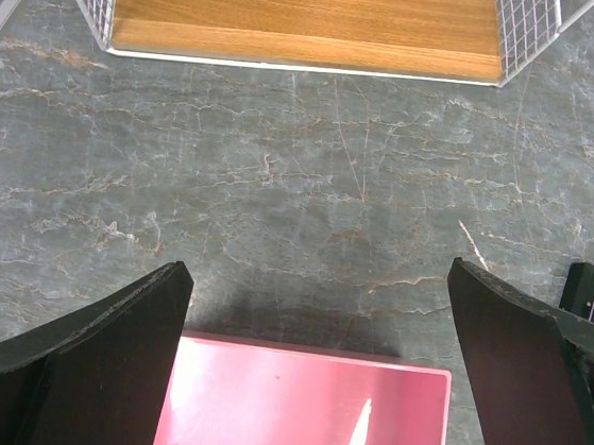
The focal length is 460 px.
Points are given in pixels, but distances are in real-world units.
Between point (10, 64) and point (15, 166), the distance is 72 mm.
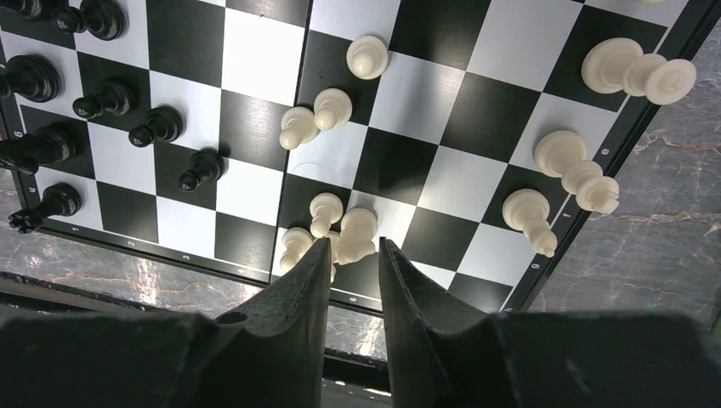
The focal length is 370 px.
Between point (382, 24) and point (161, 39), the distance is 90 mm.
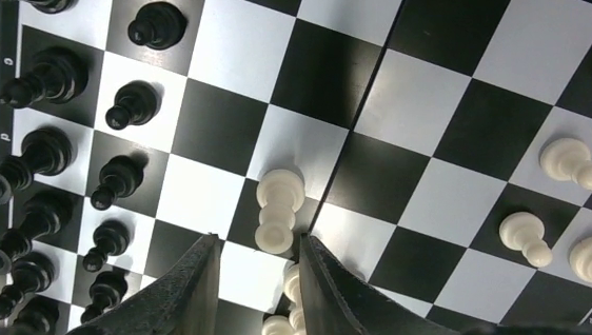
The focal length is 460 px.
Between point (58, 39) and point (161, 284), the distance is 114 mm.
